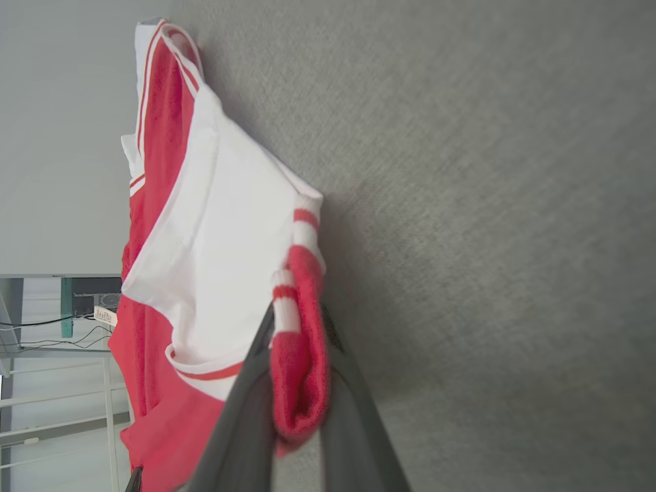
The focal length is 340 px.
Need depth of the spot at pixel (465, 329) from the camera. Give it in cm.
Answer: Roughly 7.1 centimetres.
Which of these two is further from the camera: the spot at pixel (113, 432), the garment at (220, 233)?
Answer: The farther one is the spot at pixel (113, 432).
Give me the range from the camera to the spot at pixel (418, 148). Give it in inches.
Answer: Looks like 3.1 inches.
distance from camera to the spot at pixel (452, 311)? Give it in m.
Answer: I'd estimate 0.073 metres.
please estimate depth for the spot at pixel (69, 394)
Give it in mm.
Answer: It's 1830 millimetres away.
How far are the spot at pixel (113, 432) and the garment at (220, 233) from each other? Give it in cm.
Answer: Approximately 238.4 centimetres.
